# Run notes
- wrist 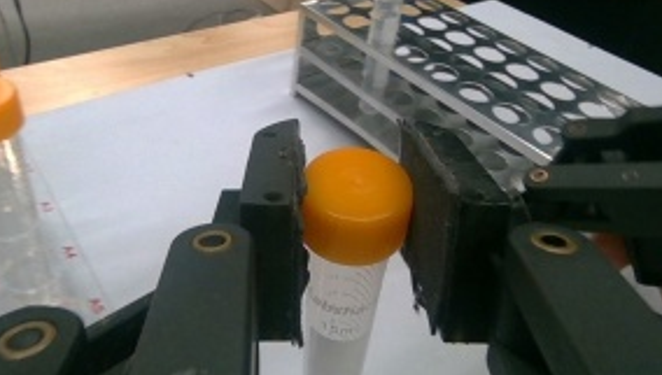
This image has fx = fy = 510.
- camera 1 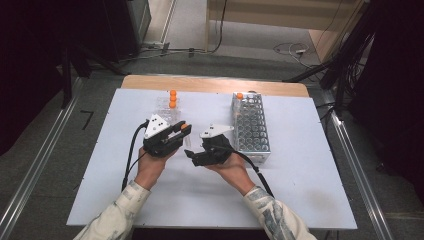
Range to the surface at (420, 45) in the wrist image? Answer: The camera is 307 mm from the surface at (420, 45) in the wrist image.
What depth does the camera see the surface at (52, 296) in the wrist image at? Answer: Its depth is about 149 mm.
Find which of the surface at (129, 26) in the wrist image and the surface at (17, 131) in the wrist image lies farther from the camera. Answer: The surface at (129, 26) in the wrist image.
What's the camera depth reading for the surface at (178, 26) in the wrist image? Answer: Around 1860 mm.
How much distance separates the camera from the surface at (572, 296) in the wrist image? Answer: I'd estimate 62 mm.
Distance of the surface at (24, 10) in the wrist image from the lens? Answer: Roughly 1783 mm from the viewpoint.
